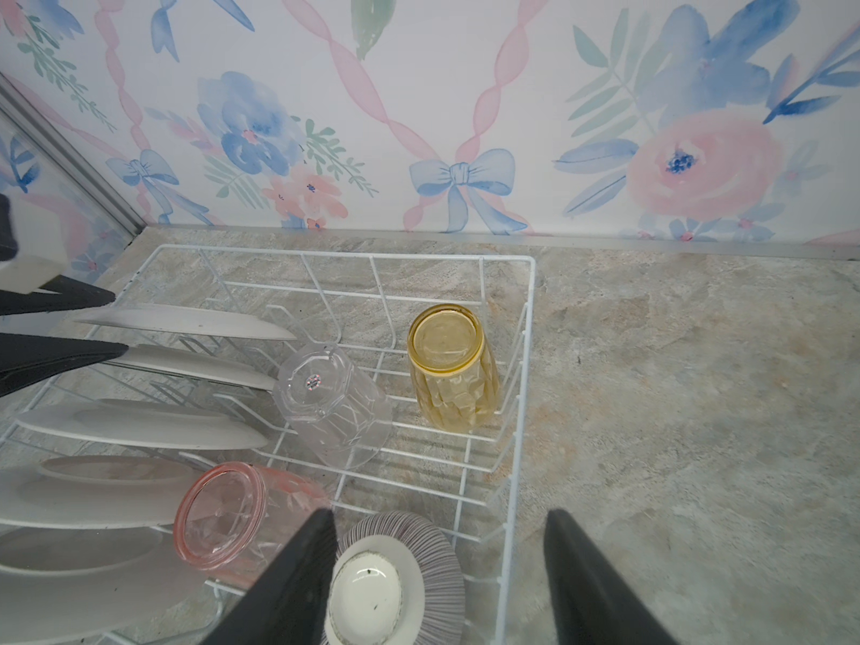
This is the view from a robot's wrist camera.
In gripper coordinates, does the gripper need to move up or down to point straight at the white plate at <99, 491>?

Down

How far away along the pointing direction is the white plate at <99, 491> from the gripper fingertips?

Approximately 12 cm

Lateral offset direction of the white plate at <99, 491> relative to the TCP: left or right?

Left

